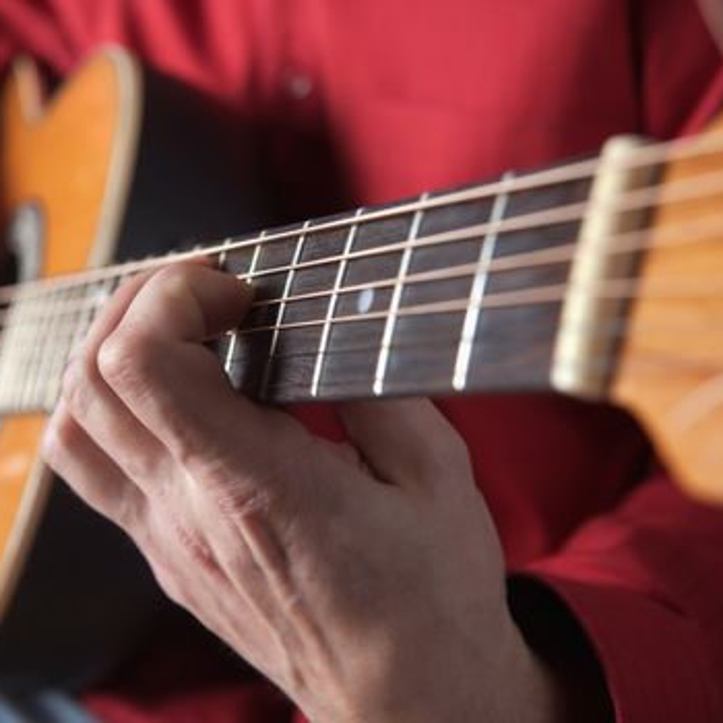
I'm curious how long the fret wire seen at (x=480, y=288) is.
approx. 1.9 inches
